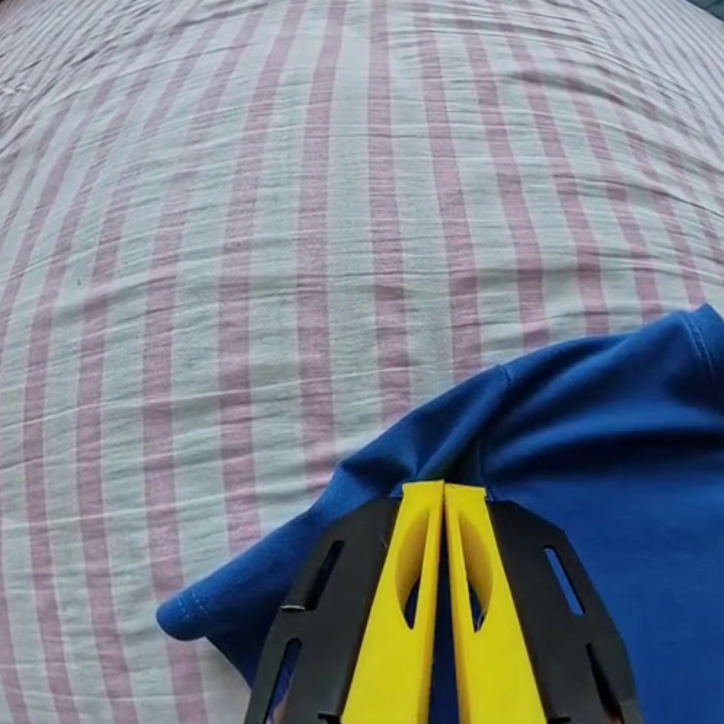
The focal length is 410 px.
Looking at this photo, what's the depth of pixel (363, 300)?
24.8 cm
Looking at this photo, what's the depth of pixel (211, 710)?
15.8 cm
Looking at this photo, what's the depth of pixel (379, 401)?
22.6 cm
